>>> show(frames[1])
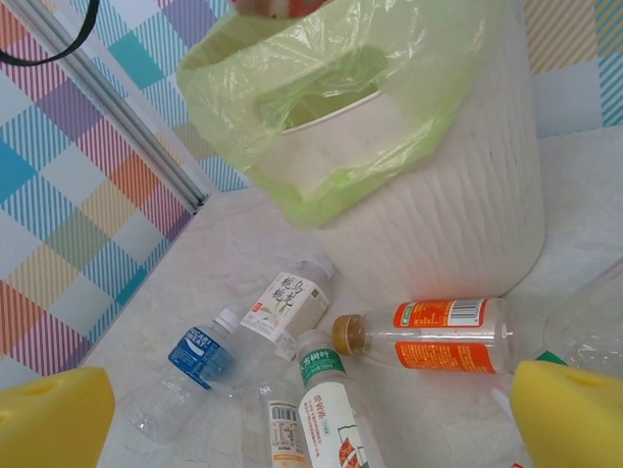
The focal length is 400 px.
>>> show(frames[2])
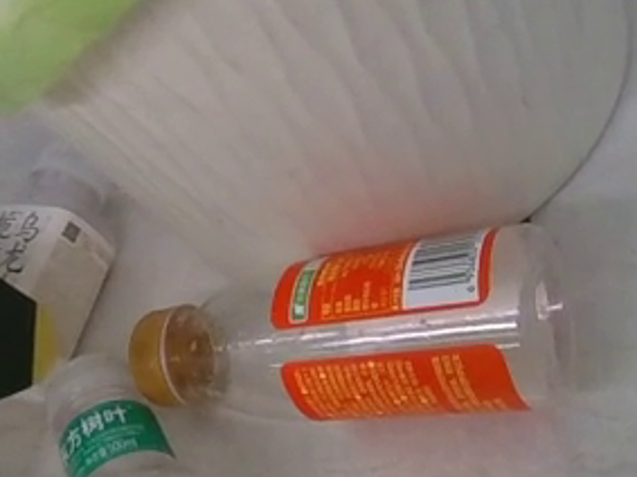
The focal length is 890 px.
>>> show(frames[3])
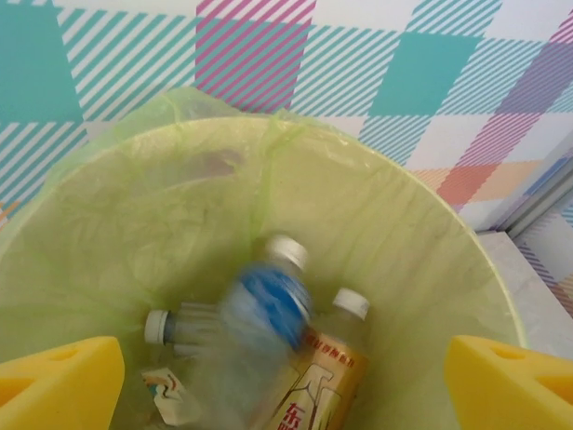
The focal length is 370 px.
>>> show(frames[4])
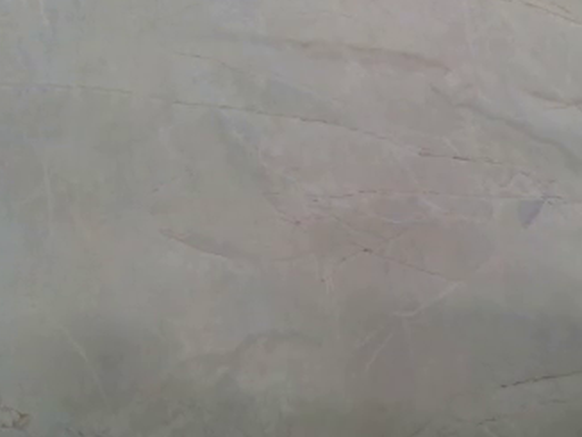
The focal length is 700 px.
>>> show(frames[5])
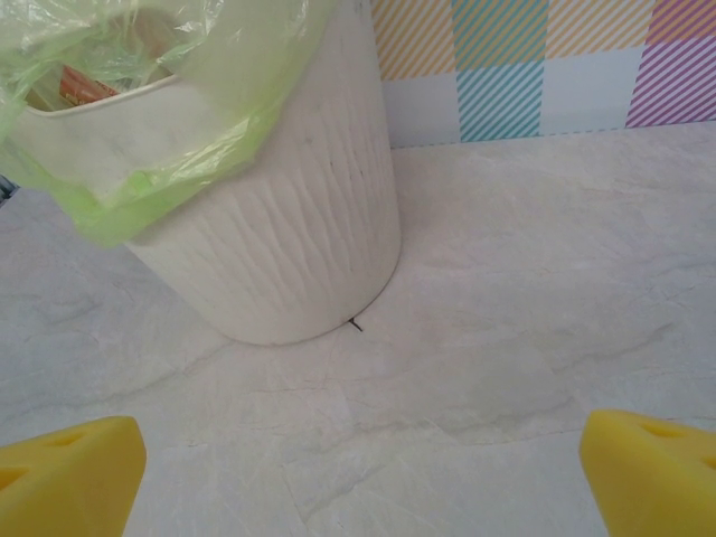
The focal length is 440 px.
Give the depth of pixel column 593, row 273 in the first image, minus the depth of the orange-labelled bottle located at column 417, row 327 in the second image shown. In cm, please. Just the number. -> 7.4
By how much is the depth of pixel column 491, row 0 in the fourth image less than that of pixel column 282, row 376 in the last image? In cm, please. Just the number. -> 12.5
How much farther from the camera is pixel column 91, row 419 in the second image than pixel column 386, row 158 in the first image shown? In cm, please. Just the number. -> 7.7
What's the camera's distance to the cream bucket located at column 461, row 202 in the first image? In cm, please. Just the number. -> 29.6
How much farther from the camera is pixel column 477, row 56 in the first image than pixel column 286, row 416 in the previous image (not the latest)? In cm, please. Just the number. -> 7.2
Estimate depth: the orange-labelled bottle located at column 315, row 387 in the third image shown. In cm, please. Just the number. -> 27.0
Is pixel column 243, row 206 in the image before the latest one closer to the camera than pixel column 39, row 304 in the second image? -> yes
